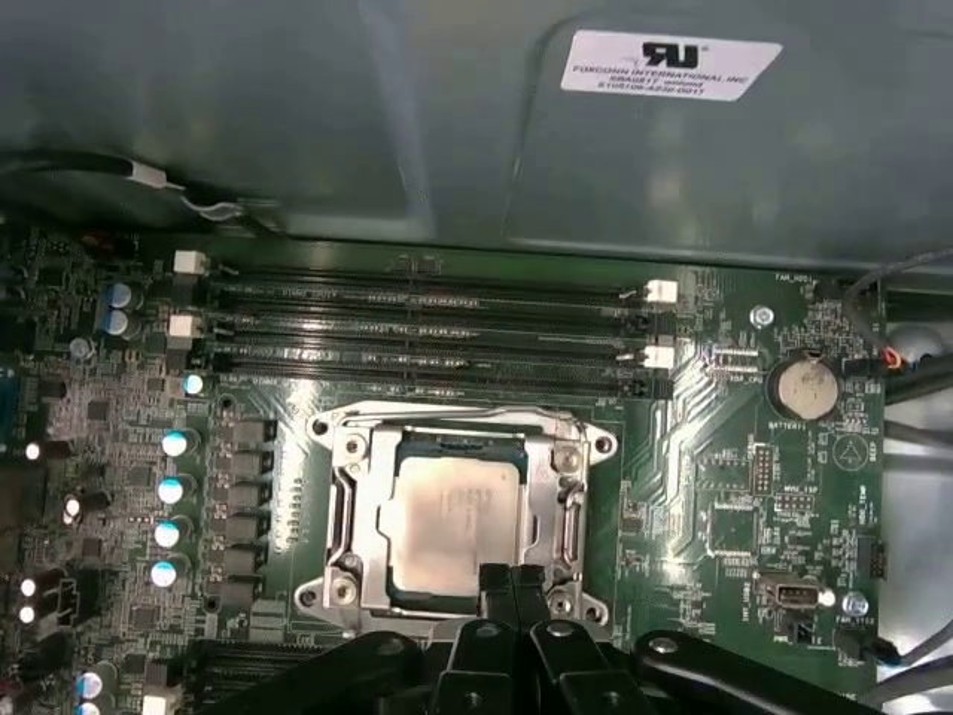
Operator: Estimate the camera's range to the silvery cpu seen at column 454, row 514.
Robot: approx. 7.4 in
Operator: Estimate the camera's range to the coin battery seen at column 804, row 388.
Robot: approx. 7.6 in
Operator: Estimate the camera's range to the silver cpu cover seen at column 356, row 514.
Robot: approx. 7.4 in
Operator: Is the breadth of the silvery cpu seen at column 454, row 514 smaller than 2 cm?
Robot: no
